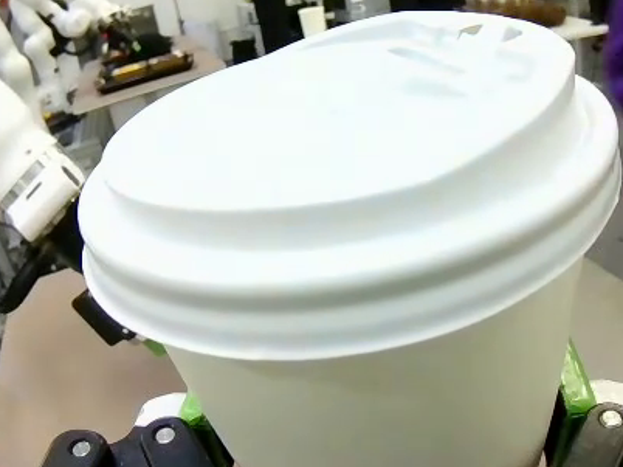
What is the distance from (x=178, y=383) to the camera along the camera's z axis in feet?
2.080

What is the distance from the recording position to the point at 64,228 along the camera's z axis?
49.1 cm

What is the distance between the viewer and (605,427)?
0.088 meters

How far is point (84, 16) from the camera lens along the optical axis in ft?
6.377

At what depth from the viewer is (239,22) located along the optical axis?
5631 mm

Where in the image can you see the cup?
[371,321]

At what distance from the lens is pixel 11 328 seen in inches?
31.00

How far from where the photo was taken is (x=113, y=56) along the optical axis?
2245mm

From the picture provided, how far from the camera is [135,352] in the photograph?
0.694 meters
